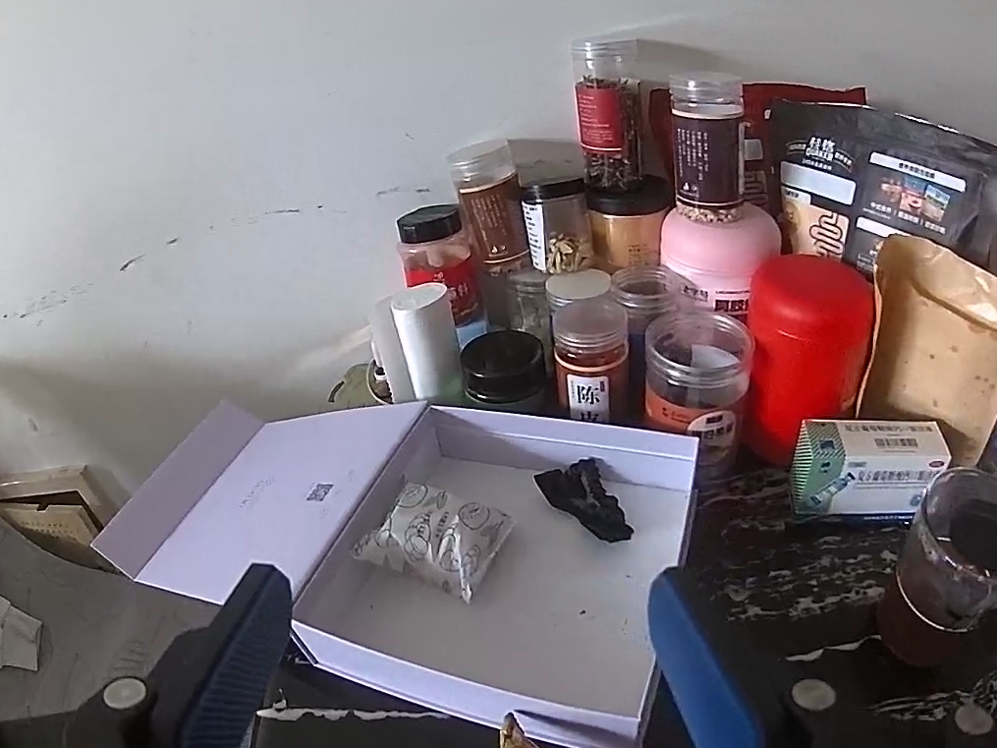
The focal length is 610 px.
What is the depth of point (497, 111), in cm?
53.1
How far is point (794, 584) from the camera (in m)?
0.380
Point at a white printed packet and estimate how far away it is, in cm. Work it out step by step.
Location: (434, 543)
Opposite edges: (387, 518), (493, 560)
Apparent size = √((493 − 387)² + (560 − 518)²) = 114 px
Real size ≈ 8.2 cm
Depth = focal length × real size / apparent size = 610 × 8.2 / 114 = 43.9 cm
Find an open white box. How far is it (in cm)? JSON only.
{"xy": [481, 636], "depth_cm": 39.4}
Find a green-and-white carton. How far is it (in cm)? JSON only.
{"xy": [869, 471], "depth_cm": 37.4}
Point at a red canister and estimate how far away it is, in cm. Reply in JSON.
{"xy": [810, 351], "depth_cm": 39.7}
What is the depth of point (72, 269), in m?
0.603
